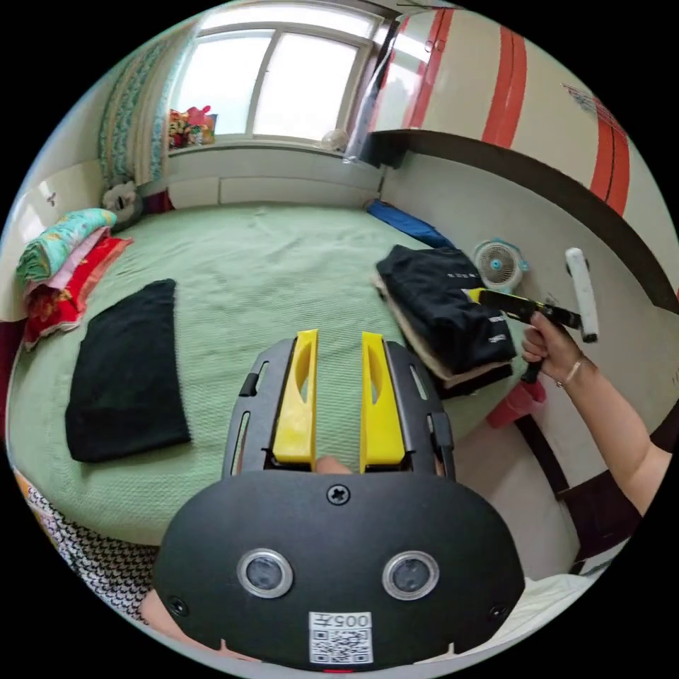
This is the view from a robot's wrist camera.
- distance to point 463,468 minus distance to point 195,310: 16.5 in
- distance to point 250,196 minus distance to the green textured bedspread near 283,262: 23.4 in
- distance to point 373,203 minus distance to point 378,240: 20.0 in
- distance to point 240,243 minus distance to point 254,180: -17.8 in
